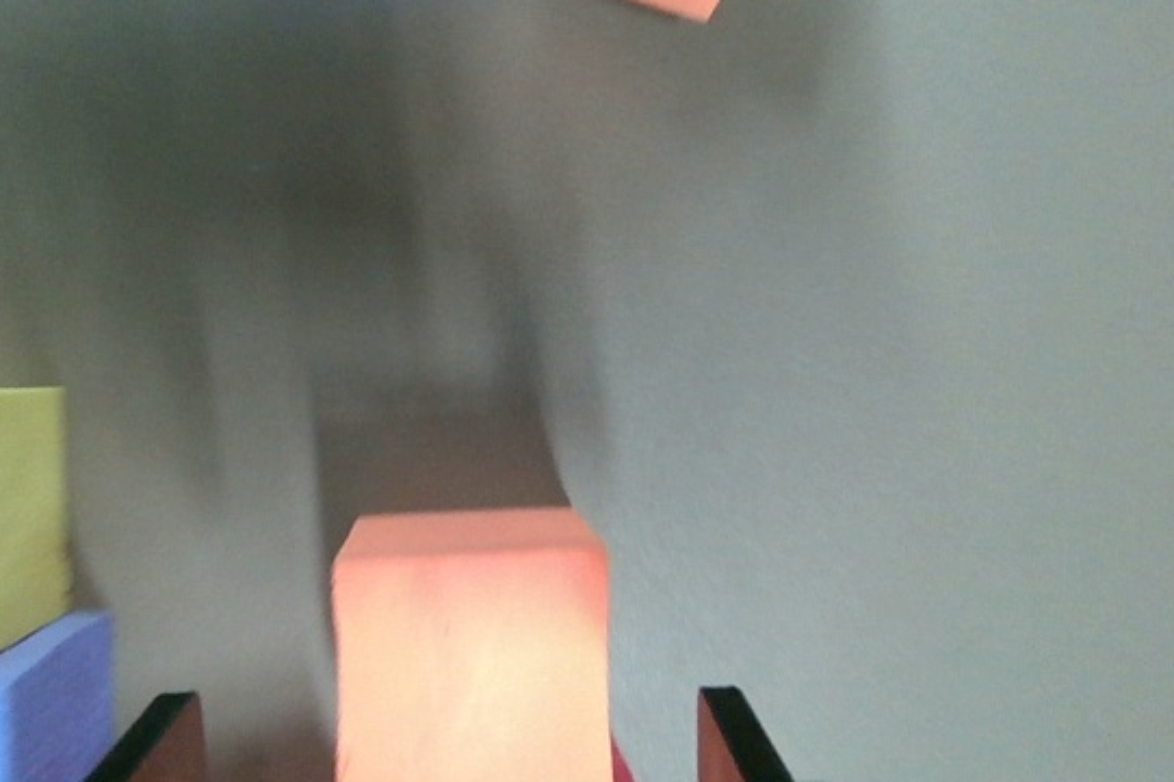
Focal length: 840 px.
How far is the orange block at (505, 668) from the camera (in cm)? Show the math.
Real size ≈ 5.7 cm
Edge pixels: (338, 672), (605, 666)
Apparent size = √((605 - 338)² + (672 - 666)²) = 267 px
Distance from the camera = focal length · real size / apparent size = 840 · 5.7 / 267 = 17.9 cm
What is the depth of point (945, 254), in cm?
25.2
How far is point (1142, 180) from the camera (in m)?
0.26
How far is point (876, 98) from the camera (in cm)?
25.0
